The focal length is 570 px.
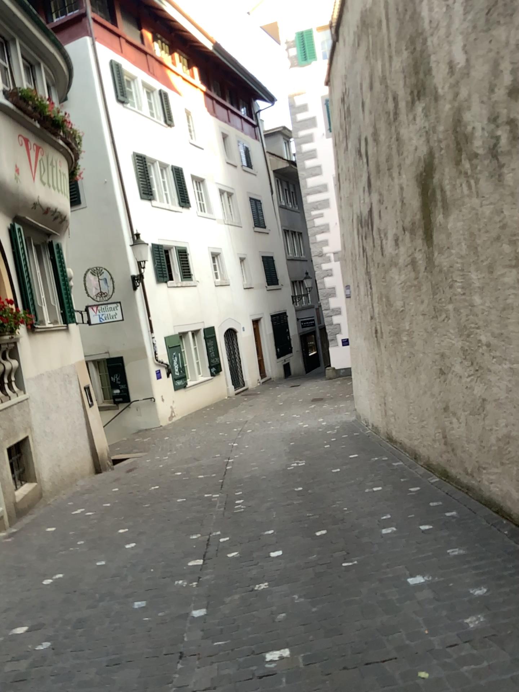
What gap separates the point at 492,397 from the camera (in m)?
4.09

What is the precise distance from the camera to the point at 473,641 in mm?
2551

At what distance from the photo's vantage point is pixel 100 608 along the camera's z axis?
3.73m

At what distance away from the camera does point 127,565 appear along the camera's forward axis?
15.0ft

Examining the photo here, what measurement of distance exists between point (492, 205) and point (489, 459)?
1.86m

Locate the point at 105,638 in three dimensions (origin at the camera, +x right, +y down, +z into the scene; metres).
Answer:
(-0.87, 1.71, 3.27)

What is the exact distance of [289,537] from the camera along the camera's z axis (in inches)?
180

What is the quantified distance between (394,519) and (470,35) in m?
3.48

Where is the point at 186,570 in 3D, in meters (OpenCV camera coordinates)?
(-0.53, 1.72, 4.24)

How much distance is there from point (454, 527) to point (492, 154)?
8.36 ft

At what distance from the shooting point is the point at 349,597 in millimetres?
3232

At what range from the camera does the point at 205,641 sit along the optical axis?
302 centimetres

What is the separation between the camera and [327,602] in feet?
10.6

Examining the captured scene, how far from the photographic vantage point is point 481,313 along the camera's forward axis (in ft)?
13.4

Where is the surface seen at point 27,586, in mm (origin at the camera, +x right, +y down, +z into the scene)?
(-1756, 1885, 4352)
